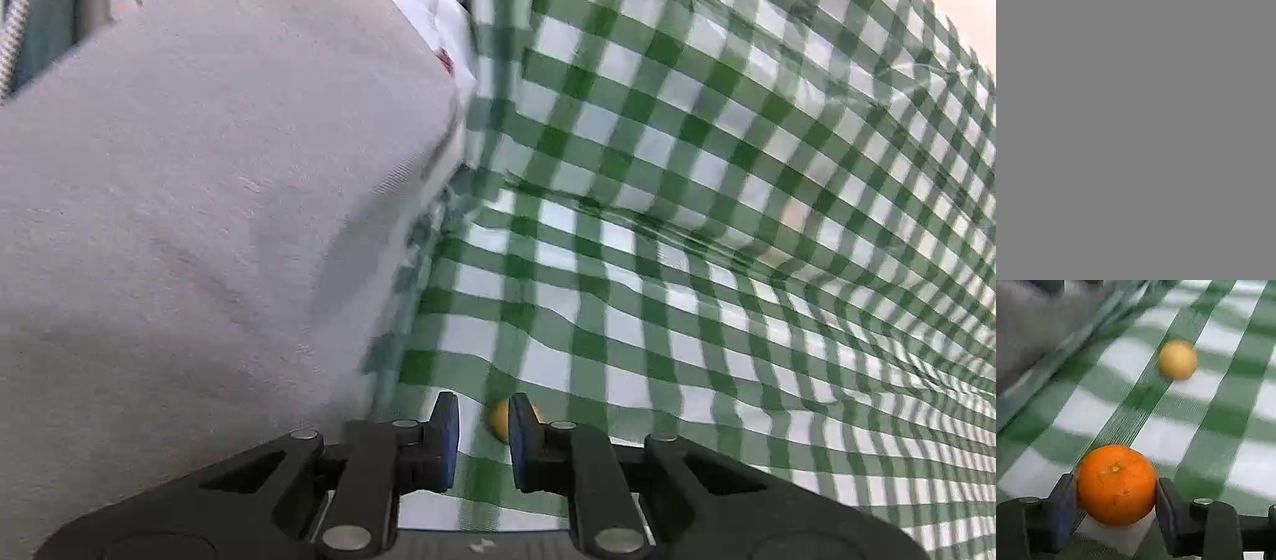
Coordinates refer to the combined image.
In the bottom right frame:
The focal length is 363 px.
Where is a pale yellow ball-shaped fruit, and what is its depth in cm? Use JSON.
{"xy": [1178, 360], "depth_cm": 25.3}
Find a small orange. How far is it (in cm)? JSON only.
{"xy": [1116, 484], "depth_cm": 12.7}
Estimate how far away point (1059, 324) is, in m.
0.278
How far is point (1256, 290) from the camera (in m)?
0.353
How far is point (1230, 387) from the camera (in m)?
0.250
